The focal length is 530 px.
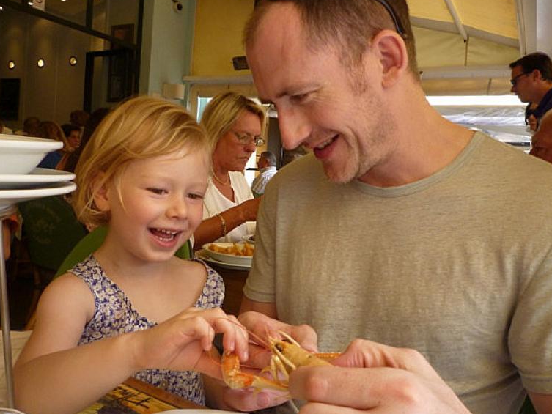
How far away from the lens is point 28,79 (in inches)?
335

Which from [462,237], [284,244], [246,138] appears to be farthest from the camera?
[246,138]

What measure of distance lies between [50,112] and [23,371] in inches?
337

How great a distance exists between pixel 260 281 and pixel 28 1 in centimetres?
748

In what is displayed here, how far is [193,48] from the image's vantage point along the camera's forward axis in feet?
32.2

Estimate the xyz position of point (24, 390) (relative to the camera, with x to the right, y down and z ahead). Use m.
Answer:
(-0.42, 0.31, 0.87)

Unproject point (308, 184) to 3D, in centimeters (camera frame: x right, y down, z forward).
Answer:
(9, -6, 137)

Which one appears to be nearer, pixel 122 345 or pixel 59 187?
pixel 59 187

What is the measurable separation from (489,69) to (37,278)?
662 centimetres

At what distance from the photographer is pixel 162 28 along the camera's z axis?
30.2 ft

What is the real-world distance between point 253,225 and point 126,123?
2170 millimetres

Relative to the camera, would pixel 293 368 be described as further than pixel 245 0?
No

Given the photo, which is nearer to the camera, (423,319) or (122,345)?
(122,345)

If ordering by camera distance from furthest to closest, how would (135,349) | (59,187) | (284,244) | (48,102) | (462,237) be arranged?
(48,102)
(284,244)
(462,237)
(135,349)
(59,187)

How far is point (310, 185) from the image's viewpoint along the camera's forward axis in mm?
1363

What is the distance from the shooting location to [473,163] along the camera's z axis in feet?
3.74

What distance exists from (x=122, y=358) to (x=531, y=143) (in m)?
2.82

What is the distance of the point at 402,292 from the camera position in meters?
1.11

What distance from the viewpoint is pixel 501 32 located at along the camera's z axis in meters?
6.99

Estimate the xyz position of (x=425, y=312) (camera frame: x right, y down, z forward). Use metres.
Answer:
(0.30, 0.21, 1.08)

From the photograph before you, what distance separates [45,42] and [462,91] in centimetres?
661

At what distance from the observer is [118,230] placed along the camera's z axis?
1323 millimetres

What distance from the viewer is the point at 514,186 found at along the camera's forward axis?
3.53 ft
